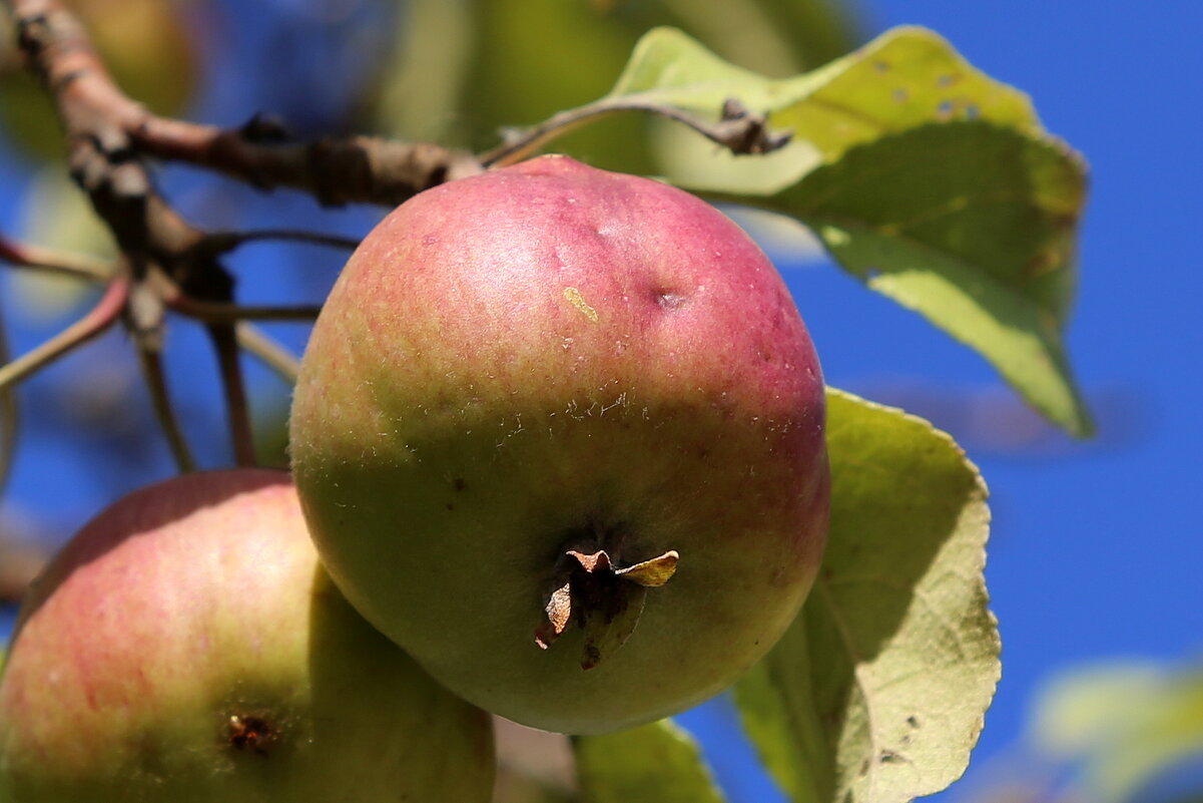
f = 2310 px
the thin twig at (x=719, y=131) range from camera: 29.2 centimetres.
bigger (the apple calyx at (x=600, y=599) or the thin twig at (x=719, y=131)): The thin twig.
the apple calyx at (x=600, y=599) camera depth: 24.2 centimetres.
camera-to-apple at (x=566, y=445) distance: 24.1 centimetres.
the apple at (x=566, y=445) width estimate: 6.1 centimetres.
